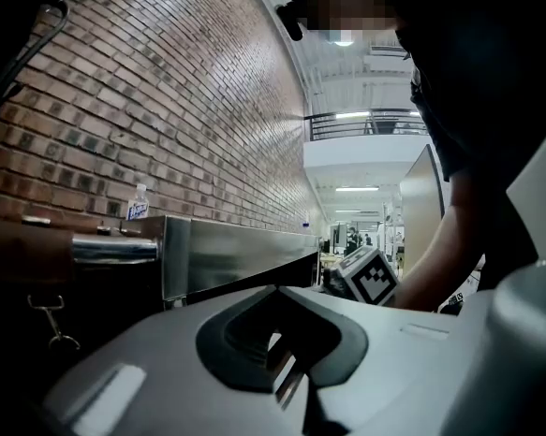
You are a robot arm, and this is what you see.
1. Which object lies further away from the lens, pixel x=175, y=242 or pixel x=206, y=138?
Pixel x=206, y=138 is the farther one.
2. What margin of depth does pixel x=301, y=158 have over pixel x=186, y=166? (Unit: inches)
78.9 inches farther.
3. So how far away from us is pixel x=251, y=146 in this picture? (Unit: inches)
I'd say 41.7 inches.
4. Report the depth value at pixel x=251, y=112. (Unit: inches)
Its depth is about 40.6 inches.
